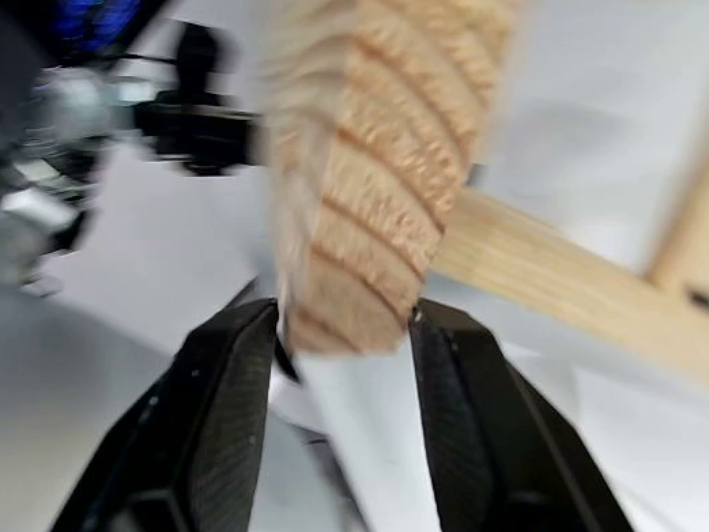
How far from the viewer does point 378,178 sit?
3.38 inches

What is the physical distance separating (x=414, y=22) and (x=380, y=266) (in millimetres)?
47

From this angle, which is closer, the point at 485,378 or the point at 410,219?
the point at 485,378

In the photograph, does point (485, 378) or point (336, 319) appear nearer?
point (485, 378)

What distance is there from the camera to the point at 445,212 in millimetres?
90

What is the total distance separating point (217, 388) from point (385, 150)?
0.180 ft

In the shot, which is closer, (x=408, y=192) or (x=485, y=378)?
(x=485, y=378)

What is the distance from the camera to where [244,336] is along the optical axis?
0.07 metres

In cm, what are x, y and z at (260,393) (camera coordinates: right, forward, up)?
(-1.9, 8.2, -2.6)

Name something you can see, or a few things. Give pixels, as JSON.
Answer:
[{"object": "crossbar", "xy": [583, 294]}]

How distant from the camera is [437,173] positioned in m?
0.09

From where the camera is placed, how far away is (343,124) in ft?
0.27

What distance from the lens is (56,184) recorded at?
35.1 centimetres

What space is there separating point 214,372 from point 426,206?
53 millimetres

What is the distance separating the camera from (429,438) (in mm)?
79

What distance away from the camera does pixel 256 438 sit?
0.261 feet

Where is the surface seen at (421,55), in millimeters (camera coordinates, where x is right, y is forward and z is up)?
(13, 81, 40)
